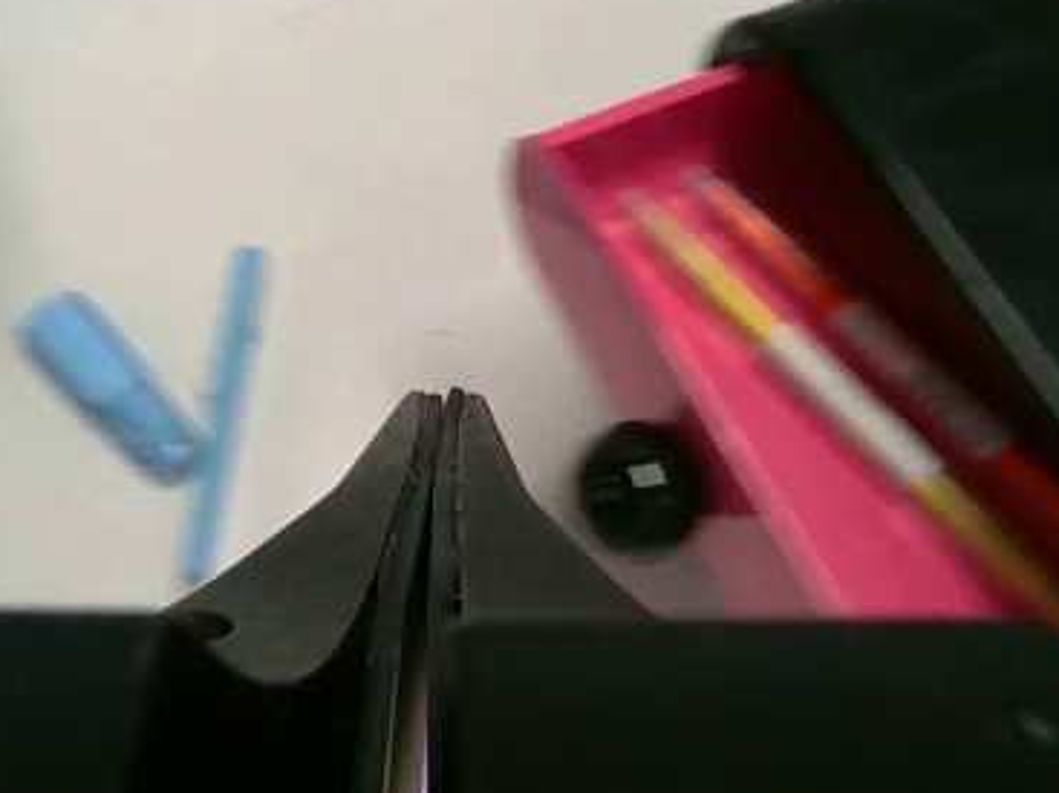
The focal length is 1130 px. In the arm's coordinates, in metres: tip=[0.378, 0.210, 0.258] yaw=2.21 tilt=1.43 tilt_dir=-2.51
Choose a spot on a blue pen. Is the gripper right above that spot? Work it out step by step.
Blue pen: pixel (240, 315)
Where the gripper would land: (417, 743)
Gap right in the image ≈ -0.072 m
Gap up in the image ≈ 0.149 m
Image right, in the arm's axes = (cos(yaw), sin(yaw)) = (cos(2.21), sin(2.21)) = (-0.597, 0.803)
Image up, in the arm's axes = (-sin(yaw), cos(yaw)) = (-0.803, -0.597)
Move = gap right × image right + gap up × image up = -0.072 × (-0.597, 0.803) + 0.149 × (-0.803, -0.597) = (-0.077, -0.147) m
New position = tip + move = (0.378, 0.210) + (-0.077, -0.147) = (0.301, 0.063) m
Distance to move = √((-0.077)² + (-0.147)²) = 0.166 m
Lined up (within 0.02 m)? 0.166 ≥ 0.02, so no
